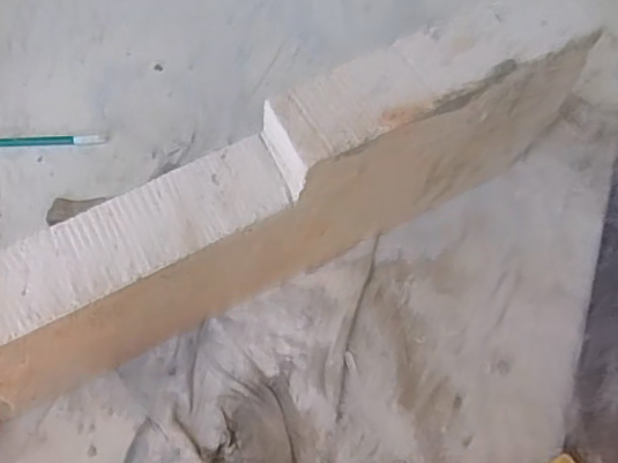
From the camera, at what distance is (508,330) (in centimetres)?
63.6

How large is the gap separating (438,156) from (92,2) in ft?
1.689

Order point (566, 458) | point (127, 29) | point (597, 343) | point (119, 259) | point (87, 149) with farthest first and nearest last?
1. point (127, 29)
2. point (87, 149)
3. point (597, 343)
4. point (566, 458)
5. point (119, 259)

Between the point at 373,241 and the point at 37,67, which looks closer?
the point at 373,241

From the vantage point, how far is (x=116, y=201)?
506 millimetres

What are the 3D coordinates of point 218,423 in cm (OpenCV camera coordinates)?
(-8.1, 16.9, 57.1)

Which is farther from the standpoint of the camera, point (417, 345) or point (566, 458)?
point (417, 345)

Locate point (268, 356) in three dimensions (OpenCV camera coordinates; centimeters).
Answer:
(-4.0, 11.8, 61.4)

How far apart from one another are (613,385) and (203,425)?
1.200 ft

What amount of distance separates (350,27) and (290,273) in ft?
1.132

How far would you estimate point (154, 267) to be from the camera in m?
0.487

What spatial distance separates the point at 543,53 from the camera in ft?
1.739

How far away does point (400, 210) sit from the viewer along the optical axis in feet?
2.098

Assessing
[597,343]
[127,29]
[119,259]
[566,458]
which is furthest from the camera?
[127,29]

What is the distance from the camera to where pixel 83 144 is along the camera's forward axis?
714 millimetres

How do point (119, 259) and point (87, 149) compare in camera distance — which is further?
point (87, 149)

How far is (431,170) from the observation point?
1.991ft

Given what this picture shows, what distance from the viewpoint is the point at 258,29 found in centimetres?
80.5

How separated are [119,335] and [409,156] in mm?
294

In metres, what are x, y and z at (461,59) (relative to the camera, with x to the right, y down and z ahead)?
(0.121, -0.138, 0.525)

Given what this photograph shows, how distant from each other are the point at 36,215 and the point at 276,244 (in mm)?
288

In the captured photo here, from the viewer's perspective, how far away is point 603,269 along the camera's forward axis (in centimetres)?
67.0

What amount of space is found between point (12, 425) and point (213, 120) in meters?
0.385
